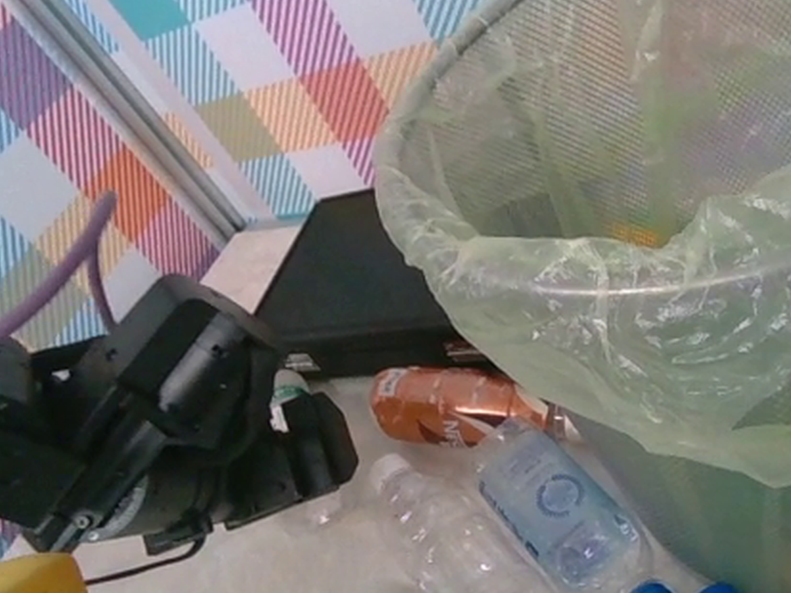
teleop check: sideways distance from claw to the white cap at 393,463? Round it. Left: 4 cm
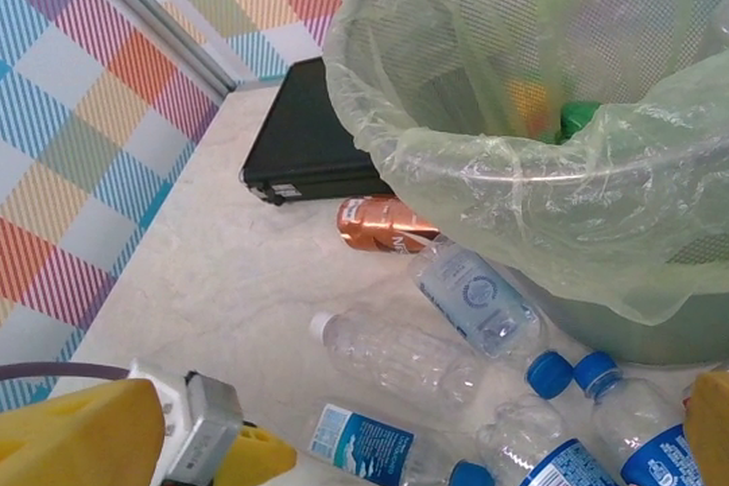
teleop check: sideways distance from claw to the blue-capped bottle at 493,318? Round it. Right: 6 cm
